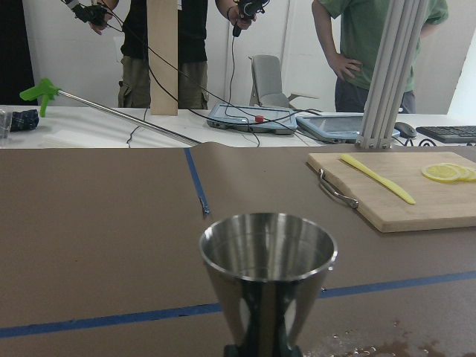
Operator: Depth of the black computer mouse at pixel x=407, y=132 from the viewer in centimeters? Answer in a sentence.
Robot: In camera coordinates, the black computer mouse at pixel x=407, y=132 has a depth of 120.6 centimeters.
